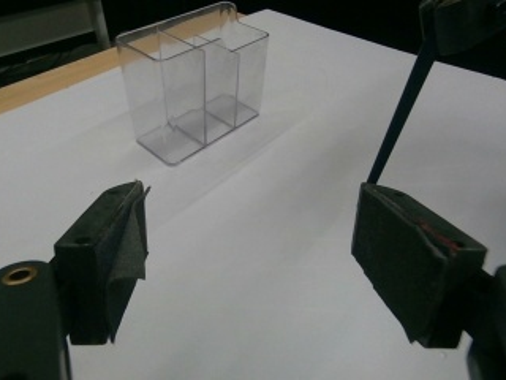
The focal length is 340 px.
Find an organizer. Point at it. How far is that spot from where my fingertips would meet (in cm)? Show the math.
Where the fingertips would meet: pixel (248, 209), depth ~ 11.2 cm
Organizer: pixel (192, 59), depth ~ 25.9 cm
Forward = object depth - fingertip depth = 25.9 - 11.2 = 14.7 cm
Right of the fingertips ~ -2.8 cm
Down from the fingertips ~ -10.5 cm
Straight-line distance = sqrt(forward**2 + right**2 + down**2) = sqrt(14.7**2 + (-2.8)**2 + (-10.5)**2) = 18.3 cm
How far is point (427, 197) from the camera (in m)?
0.293
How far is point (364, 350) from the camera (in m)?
0.202
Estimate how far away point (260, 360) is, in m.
0.198
